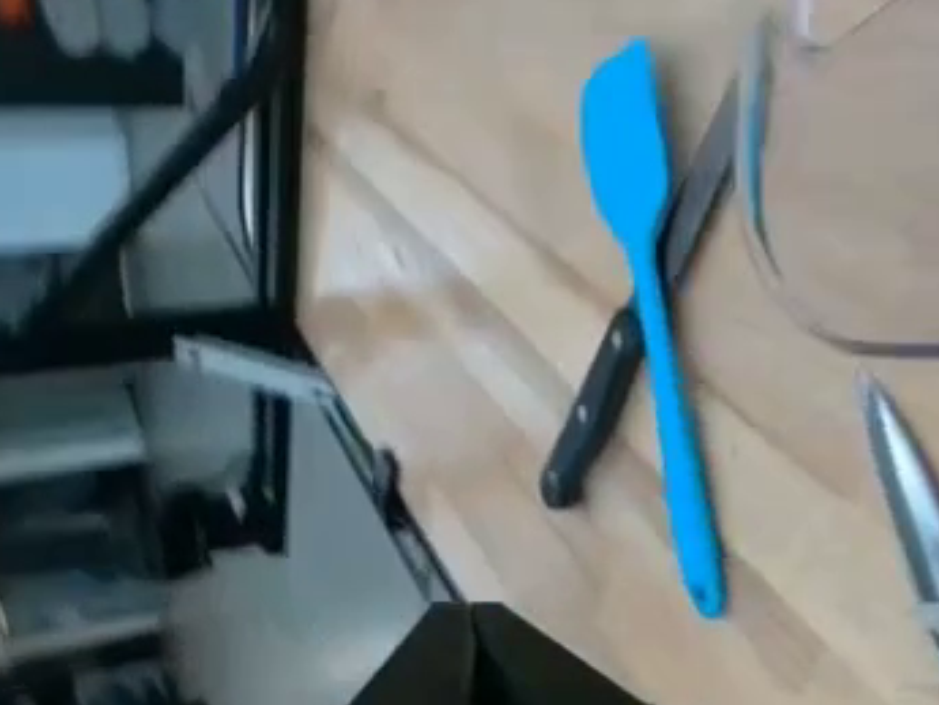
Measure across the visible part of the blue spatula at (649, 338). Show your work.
True size ≈ 18.6 cm
Opposite edges: (613, 56), (678, 560)
Size in pixels = √((678 − 613)² + (560 − 56)²) = 508 px
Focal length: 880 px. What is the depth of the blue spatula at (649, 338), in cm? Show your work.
Depth = focal length × true size / size in pixels = 880 × 18.6 / 508 = 32.2 cm
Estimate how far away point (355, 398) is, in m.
0.68
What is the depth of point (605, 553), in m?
0.39
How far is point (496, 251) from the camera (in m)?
0.44
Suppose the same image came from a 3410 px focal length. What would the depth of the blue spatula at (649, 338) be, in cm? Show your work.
Depth = focal length × true size / size in pixels = 3410 × 18.6 / 508 = 124.9 cm
